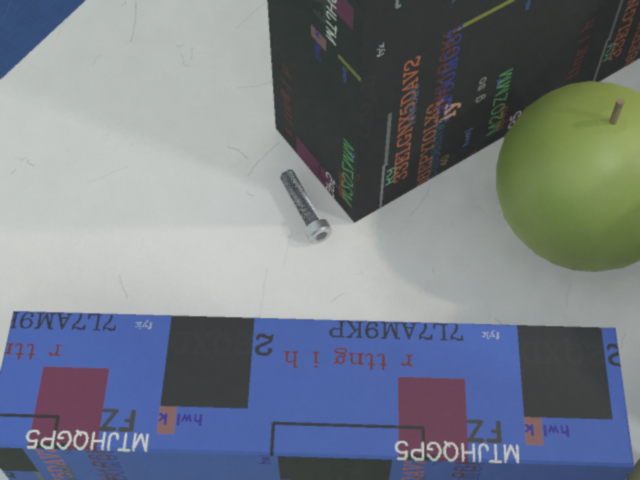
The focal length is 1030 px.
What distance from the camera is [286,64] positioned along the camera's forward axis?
0.356m

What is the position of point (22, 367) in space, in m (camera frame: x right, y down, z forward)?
(-0.088, 0.038, 0.305)

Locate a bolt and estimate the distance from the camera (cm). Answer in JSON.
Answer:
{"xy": [306, 208], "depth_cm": 37.3}

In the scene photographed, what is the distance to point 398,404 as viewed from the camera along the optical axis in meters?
0.298

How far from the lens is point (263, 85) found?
16.27 inches

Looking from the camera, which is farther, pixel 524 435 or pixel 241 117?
pixel 241 117

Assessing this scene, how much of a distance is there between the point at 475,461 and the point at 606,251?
0.284 feet

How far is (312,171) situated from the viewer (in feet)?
1.274

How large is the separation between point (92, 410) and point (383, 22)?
0.140 m

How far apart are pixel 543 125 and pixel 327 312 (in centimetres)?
9.7

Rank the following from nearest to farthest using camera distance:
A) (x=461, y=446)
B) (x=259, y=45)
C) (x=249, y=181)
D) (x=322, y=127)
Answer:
(x=461, y=446), (x=322, y=127), (x=249, y=181), (x=259, y=45)

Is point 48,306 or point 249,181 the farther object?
point 249,181

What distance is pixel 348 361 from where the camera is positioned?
306 mm

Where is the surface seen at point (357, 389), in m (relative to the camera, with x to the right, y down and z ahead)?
(0.011, 0.044, 0.301)

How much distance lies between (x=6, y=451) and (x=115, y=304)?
3.04 inches

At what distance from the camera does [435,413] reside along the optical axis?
0.297 meters

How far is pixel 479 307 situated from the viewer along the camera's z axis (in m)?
0.359

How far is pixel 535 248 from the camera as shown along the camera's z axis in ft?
1.134
